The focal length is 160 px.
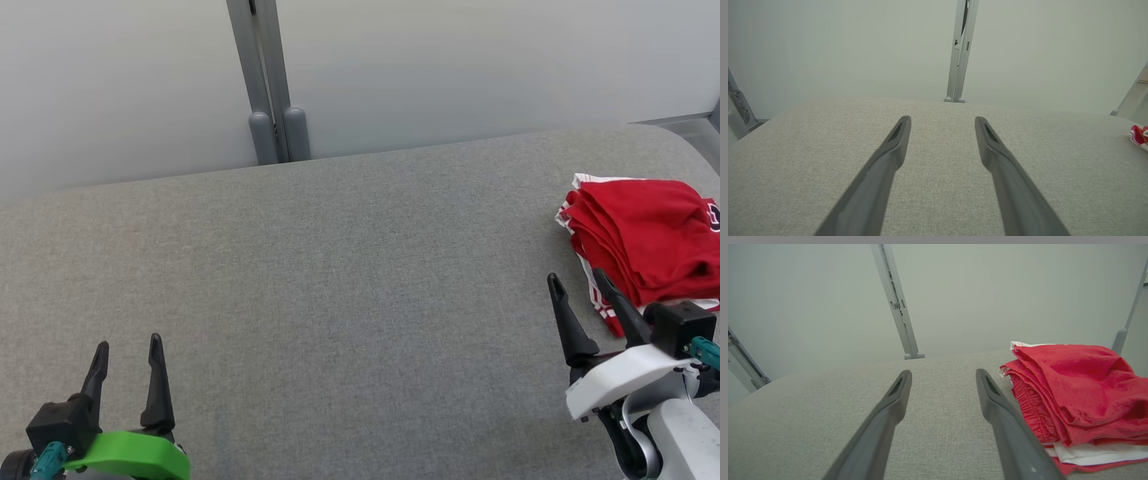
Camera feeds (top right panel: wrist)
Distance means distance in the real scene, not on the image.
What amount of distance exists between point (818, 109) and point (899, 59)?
41.1 cm

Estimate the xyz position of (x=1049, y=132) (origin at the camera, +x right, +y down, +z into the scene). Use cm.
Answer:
(25.1, 4.4, 35.2)

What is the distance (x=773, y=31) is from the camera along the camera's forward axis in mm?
602

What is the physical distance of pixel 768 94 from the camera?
0.726 m

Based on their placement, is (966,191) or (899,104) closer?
(966,191)

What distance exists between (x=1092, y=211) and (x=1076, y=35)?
2.539ft

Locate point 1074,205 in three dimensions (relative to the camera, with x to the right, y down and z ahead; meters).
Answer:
(0.187, 0.126, 0.208)

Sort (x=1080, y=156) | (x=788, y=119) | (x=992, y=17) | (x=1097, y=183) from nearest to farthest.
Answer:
(x=1097, y=183) < (x=1080, y=156) < (x=788, y=119) < (x=992, y=17)

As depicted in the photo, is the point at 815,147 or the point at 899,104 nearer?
the point at 815,147

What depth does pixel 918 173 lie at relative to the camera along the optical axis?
0.761 ft

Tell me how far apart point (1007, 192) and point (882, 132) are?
0.276 meters

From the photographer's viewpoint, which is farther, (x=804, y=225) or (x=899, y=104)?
(x=899, y=104)

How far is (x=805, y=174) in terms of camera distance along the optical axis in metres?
0.214

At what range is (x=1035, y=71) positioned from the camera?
0.746 meters

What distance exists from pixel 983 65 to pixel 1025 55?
0.645ft

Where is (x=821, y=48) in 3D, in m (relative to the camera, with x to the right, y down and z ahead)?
(-0.483, -0.268, 0.649)

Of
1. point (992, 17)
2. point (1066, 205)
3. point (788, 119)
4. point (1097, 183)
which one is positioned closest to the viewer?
point (1066, 205)

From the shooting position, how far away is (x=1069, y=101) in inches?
32.92

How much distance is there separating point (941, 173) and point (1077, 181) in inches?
8.38

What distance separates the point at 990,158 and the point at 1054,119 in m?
0.445

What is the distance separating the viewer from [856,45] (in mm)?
654

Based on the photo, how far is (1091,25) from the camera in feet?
2.135

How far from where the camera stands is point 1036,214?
1.99 inches
